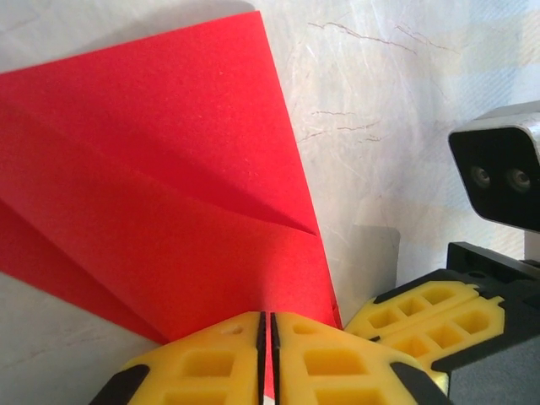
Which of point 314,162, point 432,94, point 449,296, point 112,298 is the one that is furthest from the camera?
point 432,94

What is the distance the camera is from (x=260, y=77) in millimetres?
83

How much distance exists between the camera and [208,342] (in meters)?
0.071

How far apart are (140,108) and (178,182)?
0.016 meters

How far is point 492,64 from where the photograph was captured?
22.4cm

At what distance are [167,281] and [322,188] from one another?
0.059 meters

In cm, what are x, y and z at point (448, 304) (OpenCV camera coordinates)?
(6.8, 3.8, 12.3)

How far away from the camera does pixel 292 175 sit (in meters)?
0.095

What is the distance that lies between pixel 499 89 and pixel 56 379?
0.305 m

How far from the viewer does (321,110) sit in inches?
4.11

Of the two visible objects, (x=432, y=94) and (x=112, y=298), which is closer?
(x=112, y=298)

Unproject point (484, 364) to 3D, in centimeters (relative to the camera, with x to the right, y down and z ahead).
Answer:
(6.3, 4.7, 9.5)

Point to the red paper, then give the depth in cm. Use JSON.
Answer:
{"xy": [169, 169], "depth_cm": 6.8}

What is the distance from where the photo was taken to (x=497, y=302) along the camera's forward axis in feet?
0.379

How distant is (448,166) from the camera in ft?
0.628

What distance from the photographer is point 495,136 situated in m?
0.120

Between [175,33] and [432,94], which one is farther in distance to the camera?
[432,94]

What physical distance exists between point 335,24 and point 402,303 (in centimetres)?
10.7
